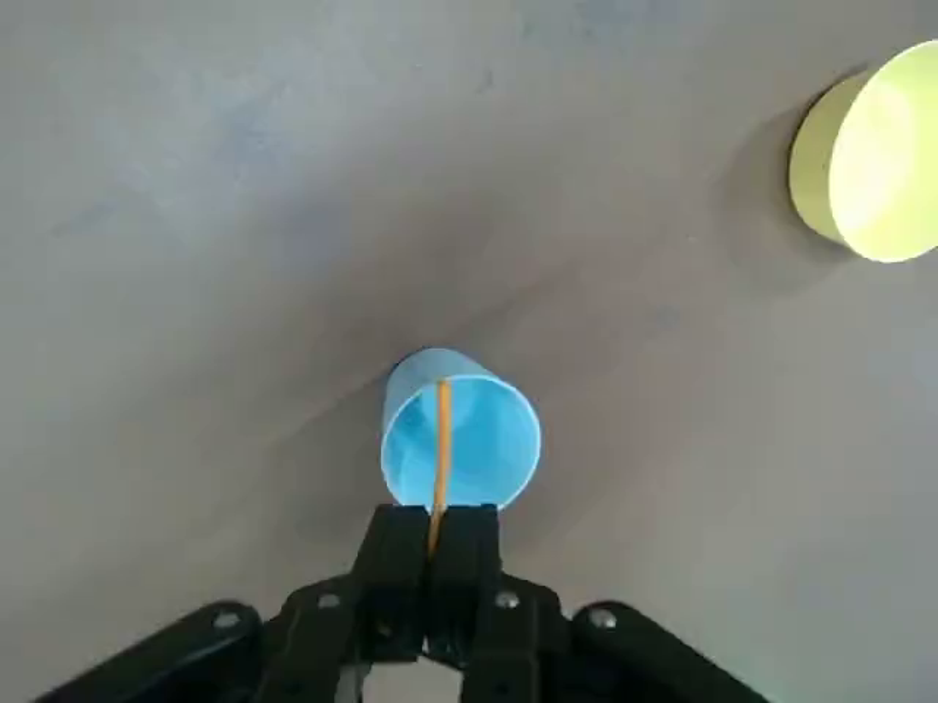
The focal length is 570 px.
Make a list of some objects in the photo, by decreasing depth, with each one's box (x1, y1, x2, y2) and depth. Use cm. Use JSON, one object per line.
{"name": "yellow cup", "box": [789, 41, 938, 262], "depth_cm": 36.2}
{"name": "blue cup", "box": [381, 349, 541, 510], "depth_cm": 31.4}

